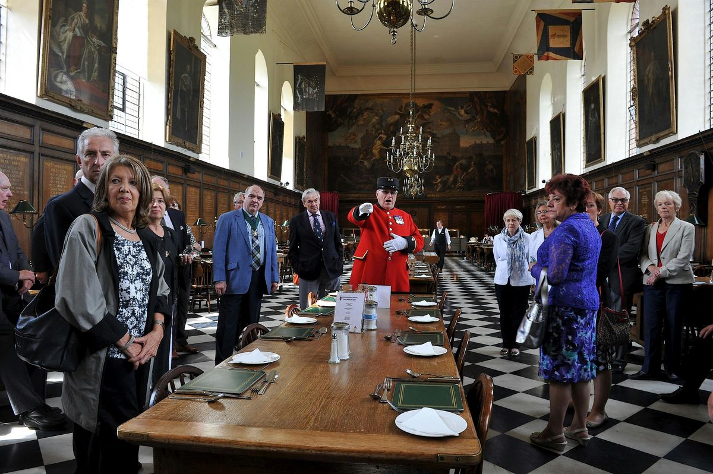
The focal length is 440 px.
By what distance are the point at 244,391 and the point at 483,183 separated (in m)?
22.7

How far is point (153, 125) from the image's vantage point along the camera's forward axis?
9211mm

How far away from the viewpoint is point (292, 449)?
1156 millimetres

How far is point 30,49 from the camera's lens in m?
6.15

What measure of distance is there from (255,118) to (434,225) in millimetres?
11520

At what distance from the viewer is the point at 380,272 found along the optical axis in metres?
3.84

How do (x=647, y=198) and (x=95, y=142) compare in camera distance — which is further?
(x=647, y=198)

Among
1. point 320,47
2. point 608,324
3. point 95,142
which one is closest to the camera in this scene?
point 95,142

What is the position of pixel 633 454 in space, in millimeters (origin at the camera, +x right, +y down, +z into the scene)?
(1663, 1306, 2627)

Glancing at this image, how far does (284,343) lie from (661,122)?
8.90 m

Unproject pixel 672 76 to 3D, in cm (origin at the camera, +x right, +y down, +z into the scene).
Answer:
(557, -283, 770)

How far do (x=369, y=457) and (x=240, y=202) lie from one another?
17.9 feet

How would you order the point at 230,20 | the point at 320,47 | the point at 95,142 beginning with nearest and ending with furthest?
the point at 95,142, the point at 230,20, the point at 320,47

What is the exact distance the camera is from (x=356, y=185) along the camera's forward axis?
77.6 ft

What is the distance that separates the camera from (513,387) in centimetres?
383

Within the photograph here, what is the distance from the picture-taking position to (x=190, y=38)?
987cm

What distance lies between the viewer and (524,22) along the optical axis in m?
17.0

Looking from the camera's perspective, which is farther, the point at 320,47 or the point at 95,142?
the point at 320,47

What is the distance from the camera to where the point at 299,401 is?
1485 millimetres

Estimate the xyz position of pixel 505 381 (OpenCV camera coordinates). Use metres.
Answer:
(1.36, 1.32, 3.98)

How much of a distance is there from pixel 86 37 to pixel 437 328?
7243 mm

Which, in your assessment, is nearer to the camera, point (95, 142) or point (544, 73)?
point (95, 142)

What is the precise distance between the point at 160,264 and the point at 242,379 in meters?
0.75
